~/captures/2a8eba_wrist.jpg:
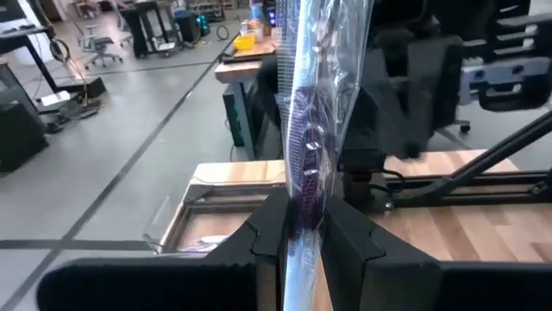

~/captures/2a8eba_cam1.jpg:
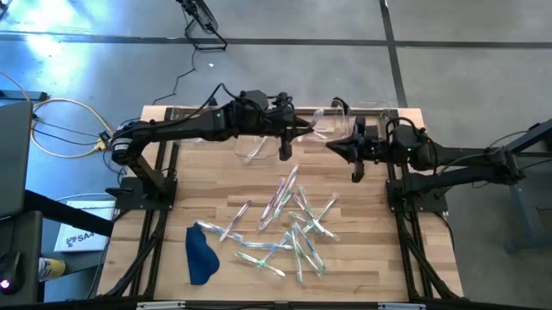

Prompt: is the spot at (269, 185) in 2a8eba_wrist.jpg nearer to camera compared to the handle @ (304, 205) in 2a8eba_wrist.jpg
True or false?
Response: False.

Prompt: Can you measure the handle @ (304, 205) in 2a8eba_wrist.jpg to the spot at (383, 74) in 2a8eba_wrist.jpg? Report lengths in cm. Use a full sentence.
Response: Going straight from the handle @ (304, 205) in 2a8eba_wrist.jpg to the spot at (383, 74) in 2a8eba_wrist.jpg covers 10.5 cm.

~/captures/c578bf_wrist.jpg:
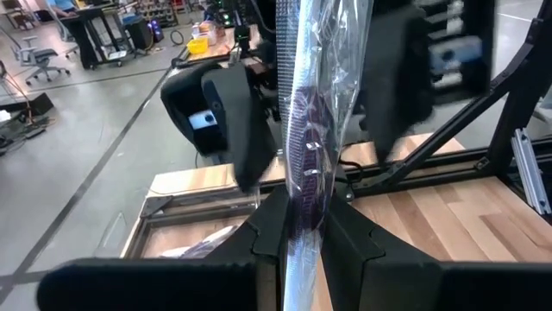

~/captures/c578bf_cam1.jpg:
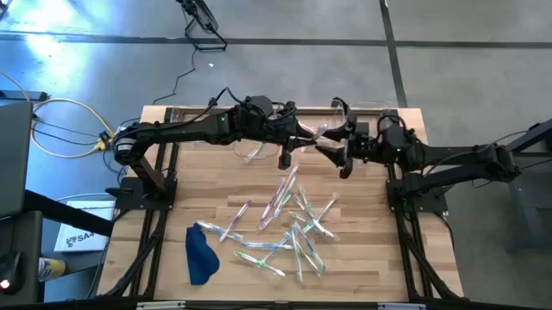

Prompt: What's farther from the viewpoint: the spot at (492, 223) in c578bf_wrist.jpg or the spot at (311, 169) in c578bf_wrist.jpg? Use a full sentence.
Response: Between the spot at (492, 223) in c578bf_wrist.jpg and the spot at (311, 169) in c578bf_wrist.jpg, the object deeper in the scene is the spot at (492, 223) in c578bf_wrist.jpg.

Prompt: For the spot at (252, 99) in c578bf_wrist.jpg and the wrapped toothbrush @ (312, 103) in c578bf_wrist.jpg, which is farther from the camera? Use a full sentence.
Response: Between the spot at (252, 99) in c578bf_wrist.jpg and the wrapped toothbrush @ (312, 103) in c578bf_wrist.jpg, the one lying at greater depth is the spot at (252, 99) in c578bf_wrist.jpg.

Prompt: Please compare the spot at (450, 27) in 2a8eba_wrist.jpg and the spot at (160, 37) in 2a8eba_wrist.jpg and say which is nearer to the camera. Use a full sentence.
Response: Of the spot at (450, 27) in 2a8eba_wrist.jpg and the spot at (160, 37) in 2a8eba_wrist.jpg, nearest the camera position is the spot at (450, 27) in 2a8eba_wrist.jpg.

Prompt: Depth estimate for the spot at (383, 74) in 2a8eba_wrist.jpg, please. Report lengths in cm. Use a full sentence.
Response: Relative to the camera, the spot at (383, 74) in 2a8eba_wrist.jpg sits at a depth of 16.0 cm.

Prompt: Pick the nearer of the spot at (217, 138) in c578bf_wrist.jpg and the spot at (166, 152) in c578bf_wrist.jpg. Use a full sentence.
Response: Comparing the spot at (217, 138) in c578bf_wrist.jpg with the spot at (166, 152) in c578bf_wrist.jpg, the nearer to the camera is the spot at (217, 138) in c578bf_wrist.jpg.

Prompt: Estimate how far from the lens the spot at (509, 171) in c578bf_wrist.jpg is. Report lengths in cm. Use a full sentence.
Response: As far as I can tell, the spot at (509, 171) in c578bf_wrist.jpg is 54.6 cm from the camera.

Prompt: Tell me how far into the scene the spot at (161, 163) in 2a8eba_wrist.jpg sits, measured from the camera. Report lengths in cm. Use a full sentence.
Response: The depth at the spot at (161, 163) in 2a8eba_wrist.jpg is 240.6 cm.

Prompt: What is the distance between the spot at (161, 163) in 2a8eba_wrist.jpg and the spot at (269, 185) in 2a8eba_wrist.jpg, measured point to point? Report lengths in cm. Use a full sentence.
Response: The estimated distance from the spot at (269, 185) in 2a8eba_wrist.jpg to the spot at (161, 163) in 2a8eba_wrist.jpg is 201.9 cm.

